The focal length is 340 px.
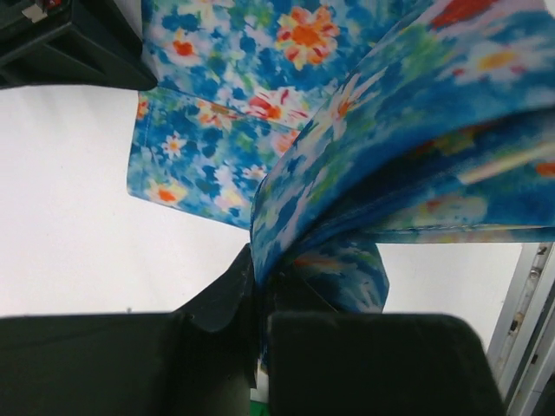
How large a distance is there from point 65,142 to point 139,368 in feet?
1.19

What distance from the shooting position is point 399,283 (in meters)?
0.30

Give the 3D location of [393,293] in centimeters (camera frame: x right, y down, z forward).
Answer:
(10.4, 7.4, 31.0)

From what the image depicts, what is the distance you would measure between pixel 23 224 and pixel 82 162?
15.9cm

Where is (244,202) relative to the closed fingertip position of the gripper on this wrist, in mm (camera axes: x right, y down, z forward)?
(-24, -25, 137)

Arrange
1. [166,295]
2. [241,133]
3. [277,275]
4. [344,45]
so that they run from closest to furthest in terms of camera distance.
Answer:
[277,275] → [344,45] → [241,133] → [166,295]

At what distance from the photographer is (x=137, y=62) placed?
0.771ft

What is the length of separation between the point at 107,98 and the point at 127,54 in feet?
0.25

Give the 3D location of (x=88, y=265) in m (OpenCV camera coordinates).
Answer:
(-0.239, 0.066, 0.418)

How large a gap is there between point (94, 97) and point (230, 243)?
178mm

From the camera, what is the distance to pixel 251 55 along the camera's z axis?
0.763 feet

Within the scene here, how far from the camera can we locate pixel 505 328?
29.8 centimetres

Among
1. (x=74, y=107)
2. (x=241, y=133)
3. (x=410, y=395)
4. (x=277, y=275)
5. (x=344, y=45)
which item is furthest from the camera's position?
(x=74, y=107)

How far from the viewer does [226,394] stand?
67 mm

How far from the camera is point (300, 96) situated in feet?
0.78

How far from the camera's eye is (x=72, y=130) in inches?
12.45

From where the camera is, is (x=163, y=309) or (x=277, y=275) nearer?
(x=277, y=275)

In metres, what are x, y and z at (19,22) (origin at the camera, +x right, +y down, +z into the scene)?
(-0.136, -0.100, 0.176)

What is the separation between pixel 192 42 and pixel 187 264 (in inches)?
8.71

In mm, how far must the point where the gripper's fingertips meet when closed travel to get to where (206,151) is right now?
151

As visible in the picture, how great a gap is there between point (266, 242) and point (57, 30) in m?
0.17

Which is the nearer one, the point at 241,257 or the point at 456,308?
the point at 241,257

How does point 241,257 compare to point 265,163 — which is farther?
point 265,163

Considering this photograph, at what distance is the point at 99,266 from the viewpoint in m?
0.41

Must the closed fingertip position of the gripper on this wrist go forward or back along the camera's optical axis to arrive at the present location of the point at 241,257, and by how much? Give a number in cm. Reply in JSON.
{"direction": "back", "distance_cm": 2.6}

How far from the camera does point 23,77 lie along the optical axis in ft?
0.69

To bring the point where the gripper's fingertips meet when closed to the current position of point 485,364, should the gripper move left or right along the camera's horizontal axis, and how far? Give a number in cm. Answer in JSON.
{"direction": "right", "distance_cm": 2.5}
